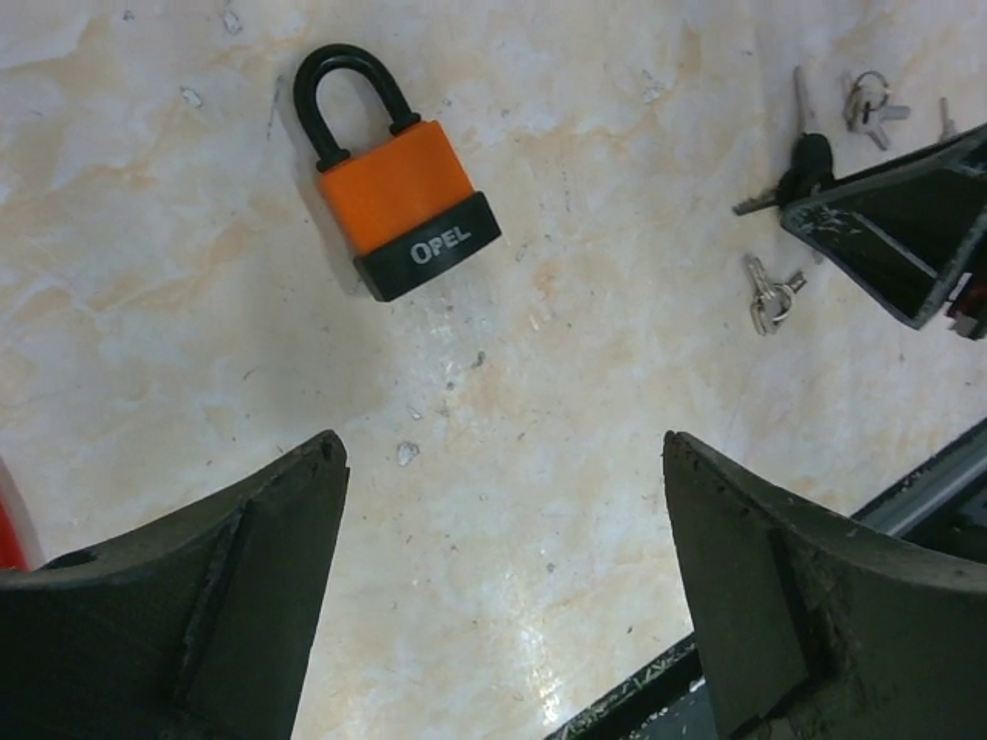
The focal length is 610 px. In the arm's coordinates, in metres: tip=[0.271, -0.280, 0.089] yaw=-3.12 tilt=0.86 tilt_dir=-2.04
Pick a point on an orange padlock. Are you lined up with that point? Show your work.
Orange padlock: at (412, 216)
Spot straight below the gripper: (407, 399)
Error right in the picture ≈ -0.006 m
Error up in the picture ≈ 0.061 m
Picture right, in the arm's axes = (cos(yaw), sin(yaw)) = (cos(-3.12), sin(-3.12)) = (-1.000, -0.022)
Picture up, in the arm's axes = (-sin(yaw), cos(yaw)) = (0.022, -1.000)
Move = error right * picture right + error up * picture up = -0.006 * (-1.000, -0.022) + 0.061 * (0.022, -1.000) = (0.007, -0.061) m
Goal = tip + move = (0.271, -0.280) + (0.007, -0.061) = (0.278, -0.341) m
Distance to move = sqrt(0.007^2 + (-0.061)^2) = 0.061 m
Lined up (within 0.02 m)? 0.061 >= 0.02, so no
